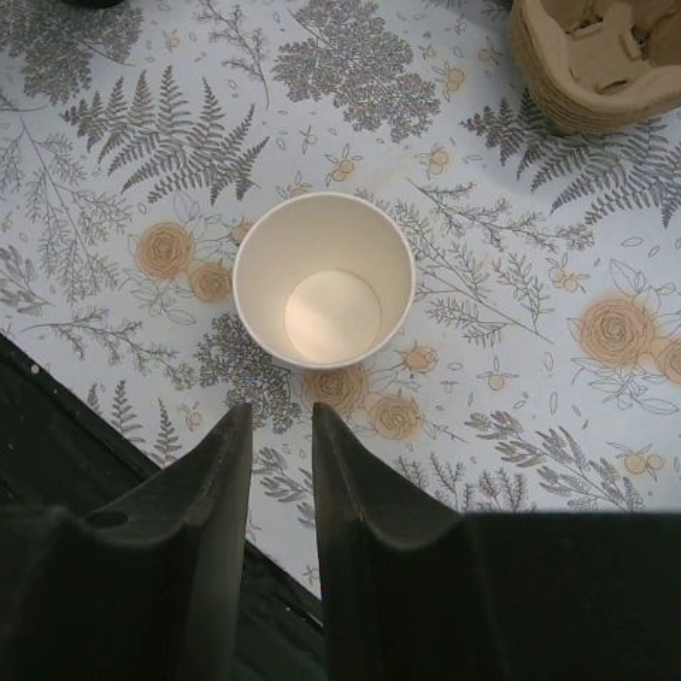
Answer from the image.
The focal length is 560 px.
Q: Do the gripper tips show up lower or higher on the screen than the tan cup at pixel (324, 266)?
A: lower
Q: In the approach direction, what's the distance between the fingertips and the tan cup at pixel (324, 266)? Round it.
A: 7 in
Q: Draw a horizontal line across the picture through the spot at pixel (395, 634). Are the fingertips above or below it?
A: above
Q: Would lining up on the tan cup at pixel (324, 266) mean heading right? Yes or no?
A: yes
